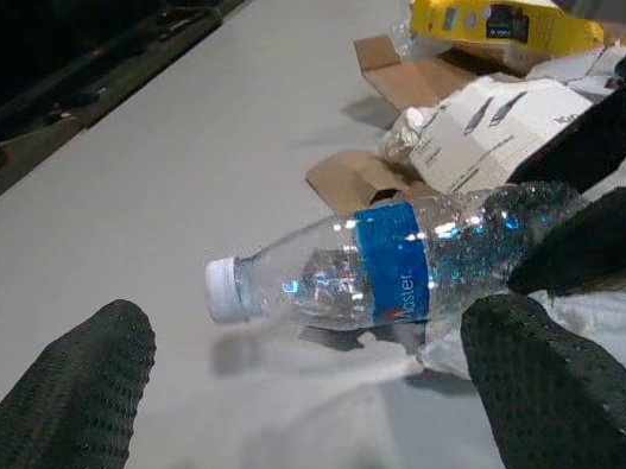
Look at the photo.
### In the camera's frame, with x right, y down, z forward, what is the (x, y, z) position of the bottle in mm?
58, -9, 186

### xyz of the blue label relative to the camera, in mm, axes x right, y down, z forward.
50, -15, 189

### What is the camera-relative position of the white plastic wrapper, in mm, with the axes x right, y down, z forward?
142, 13, 200

